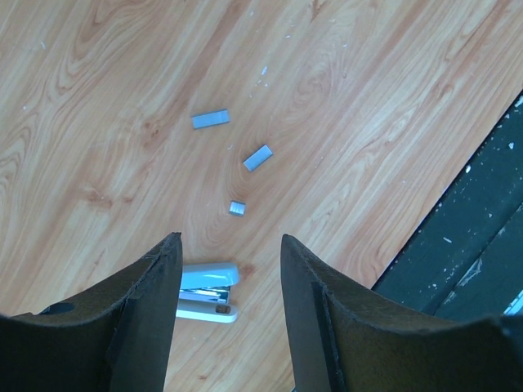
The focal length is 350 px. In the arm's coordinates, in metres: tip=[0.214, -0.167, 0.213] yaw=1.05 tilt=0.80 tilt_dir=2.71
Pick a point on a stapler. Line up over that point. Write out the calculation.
Stapler: at (208, 279)
Going straight down, the gripper lands at: (250, 196)
Offset right in the picture ≈ -0.037 m
Offset up in the picture ≈ -0.078 m
Picture right, in the arm's axes = (cos(yaw), sin(yaw)) = (cos(1.05), sin(1.05)) = (0.498, 0.867)
Picture up, in the arm's axes = (-sin(yaw), cos(yaw)) = (-0.867, 0.498)
Move = offset right × picture right + offset up × picture up = -0.037 × (0.498, 0.867) + (-0.078) × (-0.867, 0.498) = (0.049, -0.071) m
New position = tip + move = (0.214, -0.167) + (0.049, -0.071) = (0.263, -0.238) m
Length of the move = √(0.049² + (-0.071)²) = 0.086 m
Lined up already (within 0.02 m)? 0.086 ≥ 0.02, so no
